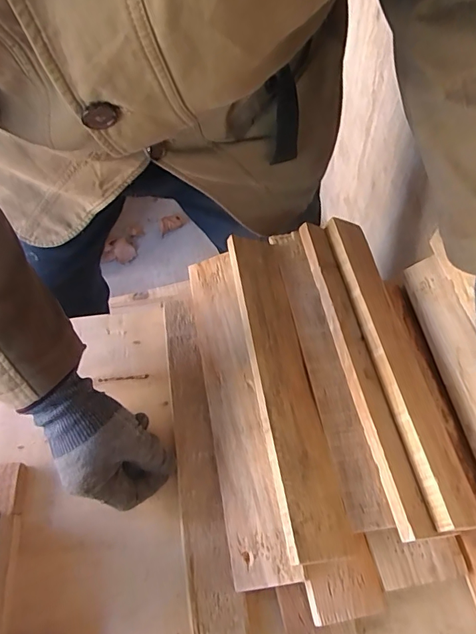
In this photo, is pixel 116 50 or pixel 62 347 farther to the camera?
pixel 62 347

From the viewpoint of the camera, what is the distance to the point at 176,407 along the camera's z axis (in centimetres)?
47.2

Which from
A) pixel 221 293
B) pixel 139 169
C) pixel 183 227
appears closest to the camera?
pixel 139 169

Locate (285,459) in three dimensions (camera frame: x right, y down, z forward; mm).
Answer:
(42, 128, 393)

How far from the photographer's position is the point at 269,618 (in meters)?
0.38

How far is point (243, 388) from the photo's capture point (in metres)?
0.46

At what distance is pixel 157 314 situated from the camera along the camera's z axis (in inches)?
21.83

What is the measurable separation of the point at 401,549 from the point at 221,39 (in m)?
0.41

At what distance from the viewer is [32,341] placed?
1.231 ft

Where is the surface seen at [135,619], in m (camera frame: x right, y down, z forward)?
(-0.091, 0.268, 0.382)

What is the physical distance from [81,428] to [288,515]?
7.66 inches

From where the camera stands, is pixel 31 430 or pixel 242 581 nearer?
pixel 242 581

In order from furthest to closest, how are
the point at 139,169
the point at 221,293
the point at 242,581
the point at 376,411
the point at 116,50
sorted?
the point at 221,293 → the point at 139,169 → the point at 376,411 → the point at 242,581 → the point at 116,50

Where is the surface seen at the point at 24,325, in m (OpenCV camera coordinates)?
(-0.182, 0.007, 0.370)

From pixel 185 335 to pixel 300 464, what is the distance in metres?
0.20

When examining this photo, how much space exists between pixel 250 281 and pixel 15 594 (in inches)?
15.04

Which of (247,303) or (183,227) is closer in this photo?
(247,303)

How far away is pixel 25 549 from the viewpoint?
0.41 metres

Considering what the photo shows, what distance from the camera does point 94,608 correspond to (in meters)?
0.39

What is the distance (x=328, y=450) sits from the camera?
16.51 inches

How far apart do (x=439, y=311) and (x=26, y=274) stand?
0.42 meters

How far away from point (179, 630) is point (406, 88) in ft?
1.61

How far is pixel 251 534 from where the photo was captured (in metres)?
0.38
